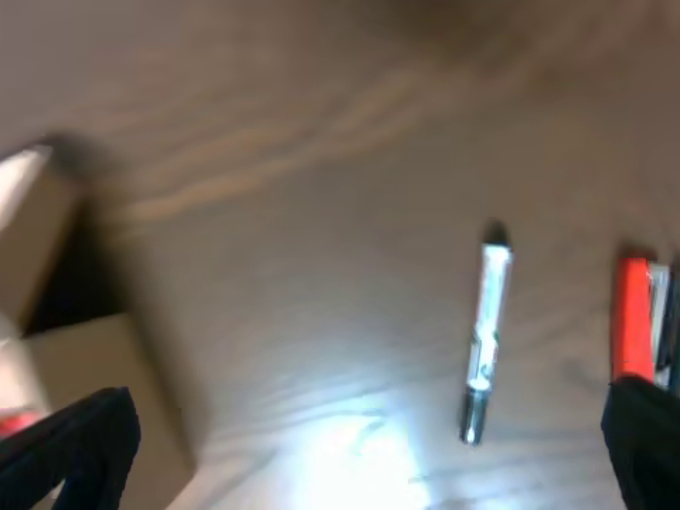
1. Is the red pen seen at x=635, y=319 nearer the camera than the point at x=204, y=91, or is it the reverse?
The red pen seen at x=635, y=319 is nearer.
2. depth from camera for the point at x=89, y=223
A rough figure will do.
Approximately 345 mm.
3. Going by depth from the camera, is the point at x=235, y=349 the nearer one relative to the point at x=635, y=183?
No
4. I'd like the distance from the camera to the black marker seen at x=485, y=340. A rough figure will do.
About 298 mm from the camera.
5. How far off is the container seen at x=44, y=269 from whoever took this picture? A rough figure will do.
About 296 mm from the camera.
